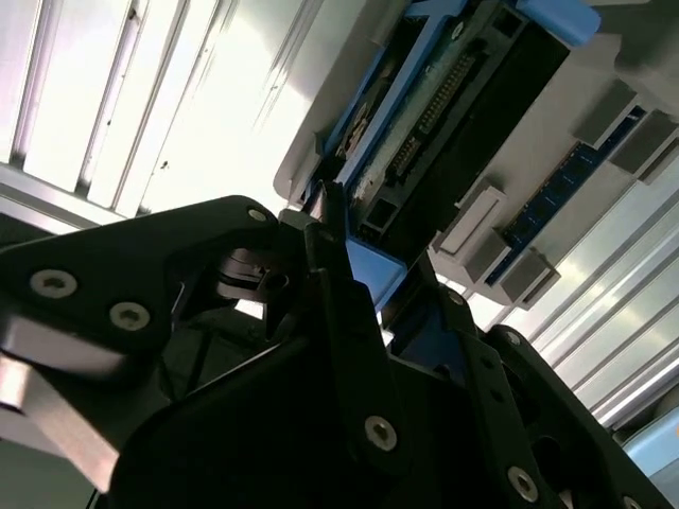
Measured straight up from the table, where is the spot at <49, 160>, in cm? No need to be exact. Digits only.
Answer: 0
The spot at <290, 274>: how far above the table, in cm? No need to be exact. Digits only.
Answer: 17
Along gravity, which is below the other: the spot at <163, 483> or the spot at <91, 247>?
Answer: spot at <91, 247>
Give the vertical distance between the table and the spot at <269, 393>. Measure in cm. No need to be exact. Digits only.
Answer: 22
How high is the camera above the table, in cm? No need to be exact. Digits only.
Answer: 27
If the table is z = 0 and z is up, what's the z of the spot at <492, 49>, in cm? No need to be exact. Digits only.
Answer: 15
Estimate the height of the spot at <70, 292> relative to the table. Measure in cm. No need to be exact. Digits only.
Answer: 21
